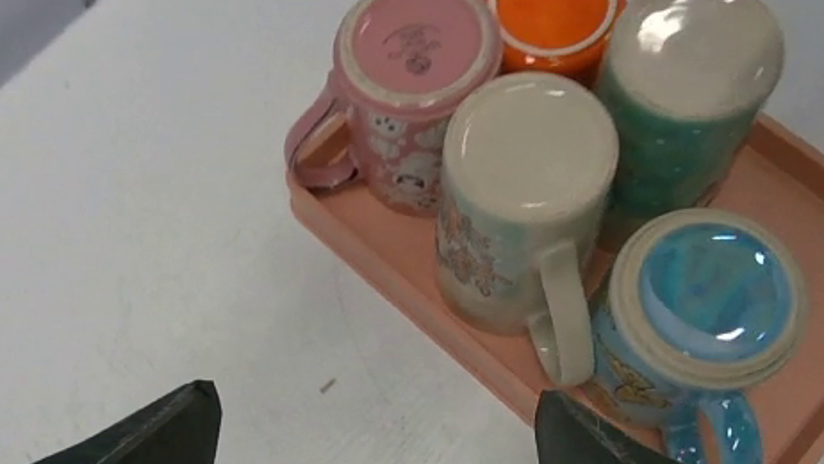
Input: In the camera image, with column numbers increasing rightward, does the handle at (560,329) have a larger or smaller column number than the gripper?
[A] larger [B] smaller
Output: [A] larger
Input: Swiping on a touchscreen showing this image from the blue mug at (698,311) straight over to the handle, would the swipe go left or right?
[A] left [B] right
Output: [A] left
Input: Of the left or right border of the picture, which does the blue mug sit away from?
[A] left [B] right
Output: [A] left
